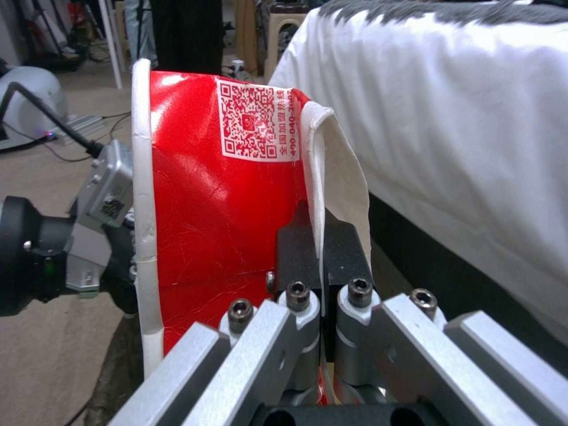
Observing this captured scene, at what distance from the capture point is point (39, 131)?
1.391 m

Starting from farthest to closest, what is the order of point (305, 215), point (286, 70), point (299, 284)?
point (286, 70) → point (305, 215) → point (299, 284)

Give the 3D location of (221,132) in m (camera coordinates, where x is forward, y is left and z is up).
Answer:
(0.161, 0.035, 0.034)

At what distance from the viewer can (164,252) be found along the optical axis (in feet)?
0.474

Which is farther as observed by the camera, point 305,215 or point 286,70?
point 286,70

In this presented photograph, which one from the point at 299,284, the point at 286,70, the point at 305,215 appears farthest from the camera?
the point at 286,70

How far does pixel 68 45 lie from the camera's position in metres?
2.513

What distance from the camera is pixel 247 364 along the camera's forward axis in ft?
0.225

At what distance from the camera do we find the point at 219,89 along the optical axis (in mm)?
163

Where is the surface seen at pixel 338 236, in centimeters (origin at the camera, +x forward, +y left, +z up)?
(12.0, -2.2, -0.7)

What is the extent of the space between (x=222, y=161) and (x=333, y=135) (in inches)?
2.41

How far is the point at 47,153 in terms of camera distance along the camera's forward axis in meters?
1.350

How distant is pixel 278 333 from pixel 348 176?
0.302 ft

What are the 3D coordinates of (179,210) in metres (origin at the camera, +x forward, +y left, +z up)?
(0.147, 0.053, 0.001)

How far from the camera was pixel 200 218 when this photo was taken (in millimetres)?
151

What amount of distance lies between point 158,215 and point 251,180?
0.050 metres

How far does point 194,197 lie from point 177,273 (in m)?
0.030

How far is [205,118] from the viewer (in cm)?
15.8

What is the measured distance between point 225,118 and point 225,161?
19mm

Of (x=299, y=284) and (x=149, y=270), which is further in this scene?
(x=149, y=270)

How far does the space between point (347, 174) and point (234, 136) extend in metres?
0.065

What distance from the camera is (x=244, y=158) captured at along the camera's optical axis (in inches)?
6.41
